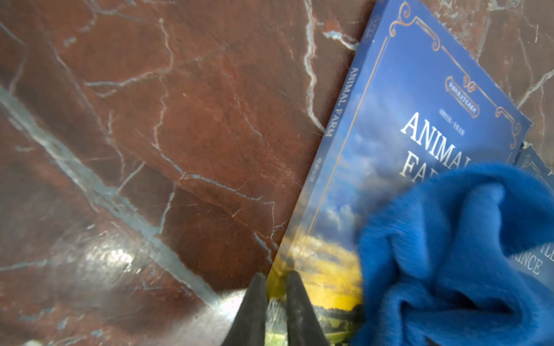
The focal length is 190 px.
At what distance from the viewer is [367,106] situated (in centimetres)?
10.0

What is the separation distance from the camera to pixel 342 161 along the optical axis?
9.9 centimetres

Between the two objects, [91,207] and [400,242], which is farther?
[400,242]

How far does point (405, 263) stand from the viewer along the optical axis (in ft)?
0.341

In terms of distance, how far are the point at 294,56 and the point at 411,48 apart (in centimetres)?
6.7

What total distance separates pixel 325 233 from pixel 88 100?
4.35 inches

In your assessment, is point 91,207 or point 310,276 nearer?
point 91,207

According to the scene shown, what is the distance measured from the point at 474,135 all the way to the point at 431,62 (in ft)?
0.196

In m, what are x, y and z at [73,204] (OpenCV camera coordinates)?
(-0.074, 0.011, 0.070)

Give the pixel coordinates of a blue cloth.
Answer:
(449, 254)

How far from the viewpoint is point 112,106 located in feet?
0.231

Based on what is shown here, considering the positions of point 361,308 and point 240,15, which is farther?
point 361,308

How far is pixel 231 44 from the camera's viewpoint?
0.267ft

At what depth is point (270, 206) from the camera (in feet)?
0.318

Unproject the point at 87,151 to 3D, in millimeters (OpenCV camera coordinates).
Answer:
(-68, -7, 70)

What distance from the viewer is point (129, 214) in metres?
0.077

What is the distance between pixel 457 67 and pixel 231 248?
16.5cm

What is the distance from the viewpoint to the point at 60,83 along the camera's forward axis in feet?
0.213
